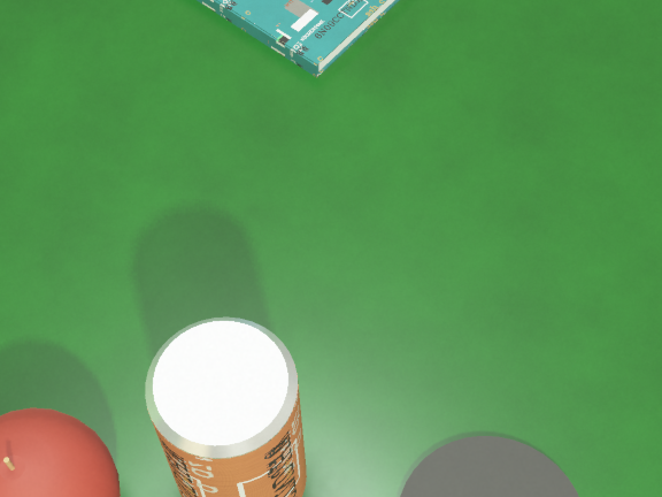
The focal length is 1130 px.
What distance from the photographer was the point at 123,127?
27.74 inches

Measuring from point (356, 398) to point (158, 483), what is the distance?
114 millimetres

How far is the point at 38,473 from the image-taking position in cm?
50.9

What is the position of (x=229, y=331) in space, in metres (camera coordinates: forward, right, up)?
(0.493, -0.045, -0.037)

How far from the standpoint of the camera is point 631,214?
2.185ft

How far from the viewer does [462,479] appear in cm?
58.0

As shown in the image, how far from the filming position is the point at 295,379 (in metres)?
0.485

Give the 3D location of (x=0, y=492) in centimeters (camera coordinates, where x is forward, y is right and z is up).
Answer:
(50.5, -14.9, -11.0)

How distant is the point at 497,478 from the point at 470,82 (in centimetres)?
26.2

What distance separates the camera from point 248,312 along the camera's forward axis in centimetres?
63.6

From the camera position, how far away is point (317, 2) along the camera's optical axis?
0.739 meters

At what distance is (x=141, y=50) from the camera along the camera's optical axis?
2.417ft

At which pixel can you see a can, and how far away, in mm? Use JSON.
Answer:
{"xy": [230, 425], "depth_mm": 471}
